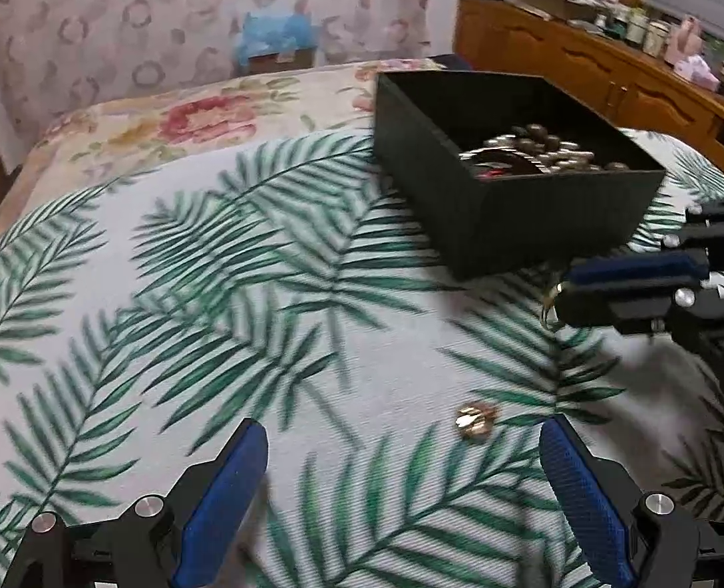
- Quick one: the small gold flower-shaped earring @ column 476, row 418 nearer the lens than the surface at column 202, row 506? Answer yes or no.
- no
